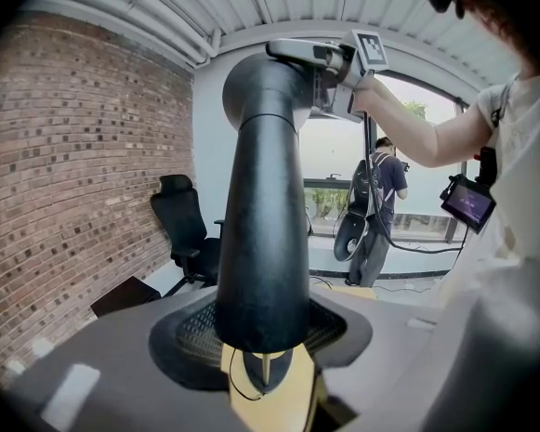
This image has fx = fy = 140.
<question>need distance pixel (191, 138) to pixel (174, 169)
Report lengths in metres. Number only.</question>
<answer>0.49</answer>
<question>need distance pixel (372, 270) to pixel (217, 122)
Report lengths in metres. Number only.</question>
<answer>2.29</answer>
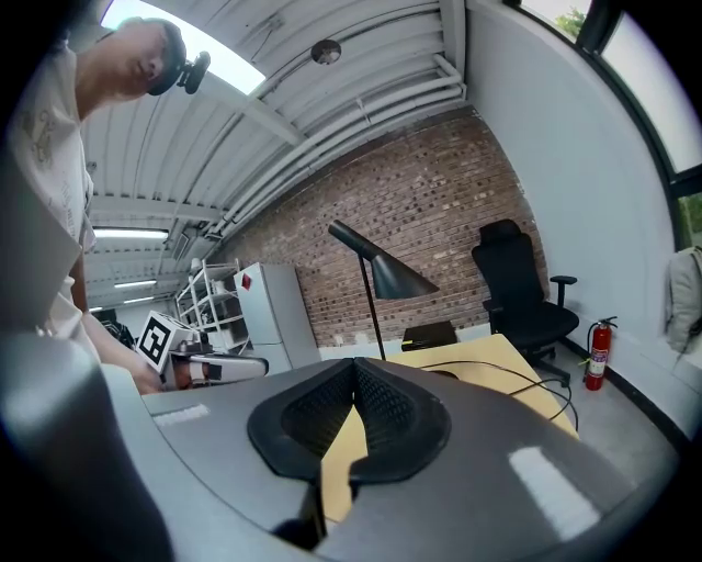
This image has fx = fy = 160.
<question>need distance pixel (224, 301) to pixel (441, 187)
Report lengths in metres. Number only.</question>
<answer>4.13</answer>
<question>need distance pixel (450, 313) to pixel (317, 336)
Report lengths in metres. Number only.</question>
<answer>1.59</answer>
